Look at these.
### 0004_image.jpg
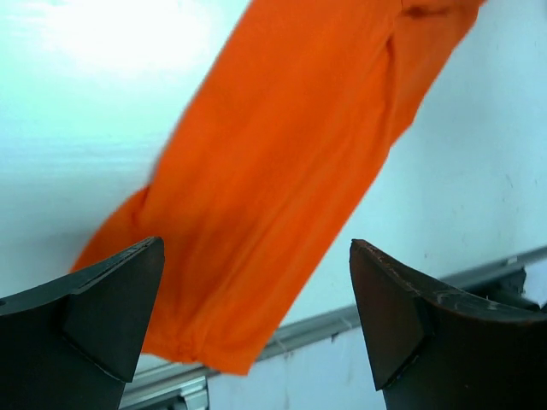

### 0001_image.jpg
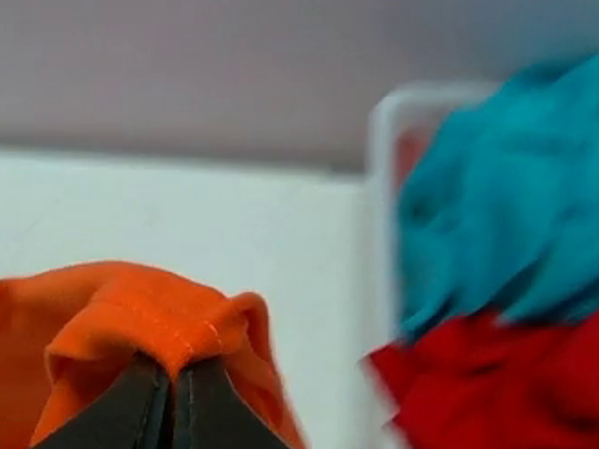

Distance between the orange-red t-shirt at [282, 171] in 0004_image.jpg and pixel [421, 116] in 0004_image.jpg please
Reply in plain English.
The direct distance between the orange-red t-shirt at [282, 171] in 0004_image.jpg and pixel [421, 116] in 0004_image.jpg works out to 0.194 m.
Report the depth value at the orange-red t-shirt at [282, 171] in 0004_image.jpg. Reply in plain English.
The scene depth at the orange-red t-shirt at [282, 171] in 0004_image.jpg is 0.309 m.
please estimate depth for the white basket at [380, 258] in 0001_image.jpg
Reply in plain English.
The white basket at [380, 258] in 0001_image.jpg lies at roughly 0.518 m from the camera.
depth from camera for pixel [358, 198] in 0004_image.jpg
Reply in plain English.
Along the camera's viewing axis, pixel [358, 198] in 0004_image.jpg is 0.363 m out.
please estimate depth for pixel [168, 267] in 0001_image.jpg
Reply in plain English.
The distance between the lens and pixel [168, 267] in 0001_image.jpg is 0.634 m.
